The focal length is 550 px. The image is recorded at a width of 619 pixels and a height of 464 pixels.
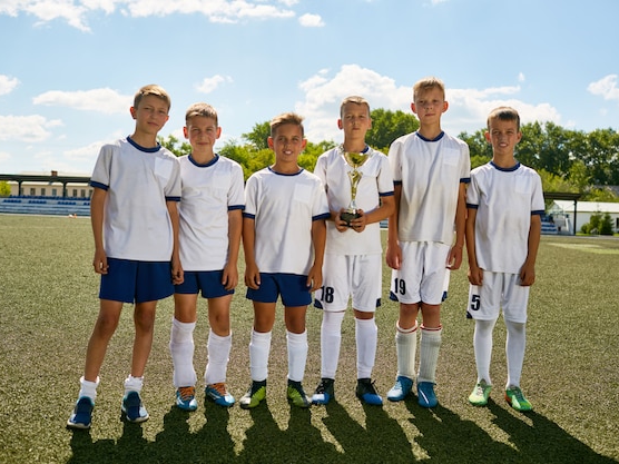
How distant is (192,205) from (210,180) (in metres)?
0.21

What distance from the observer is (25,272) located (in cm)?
1006

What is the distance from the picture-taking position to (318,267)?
3.89 metres

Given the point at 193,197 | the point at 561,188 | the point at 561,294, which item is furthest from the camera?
the point at 561,188

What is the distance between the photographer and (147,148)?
11.9 ft

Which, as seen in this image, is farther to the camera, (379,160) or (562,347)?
(562,347)

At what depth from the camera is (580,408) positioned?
3.94 m

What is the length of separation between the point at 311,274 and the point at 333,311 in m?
0.36

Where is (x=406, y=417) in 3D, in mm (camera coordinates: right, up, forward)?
(660, -1258, 3697)

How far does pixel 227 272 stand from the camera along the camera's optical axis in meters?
3.82

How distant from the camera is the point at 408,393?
13.6ft

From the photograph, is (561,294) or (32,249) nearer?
(561,294)

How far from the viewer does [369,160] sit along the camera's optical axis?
4.02 meters

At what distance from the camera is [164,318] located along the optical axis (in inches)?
261

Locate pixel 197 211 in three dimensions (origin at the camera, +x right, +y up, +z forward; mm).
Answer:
(-770, 138, 3787)

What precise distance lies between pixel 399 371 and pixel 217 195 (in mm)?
1922

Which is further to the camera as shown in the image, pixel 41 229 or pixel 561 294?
pixel 41 229

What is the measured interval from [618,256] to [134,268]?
1925cm

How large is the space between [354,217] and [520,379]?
215cm

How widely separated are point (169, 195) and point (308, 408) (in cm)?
175

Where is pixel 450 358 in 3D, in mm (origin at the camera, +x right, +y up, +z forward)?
(1348, -1214, 5217)

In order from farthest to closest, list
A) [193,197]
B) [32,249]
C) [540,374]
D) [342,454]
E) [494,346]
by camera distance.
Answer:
[32,249]
[494,346]
[540,374]
[193,197]
[342,454]

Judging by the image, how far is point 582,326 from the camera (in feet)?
22.6
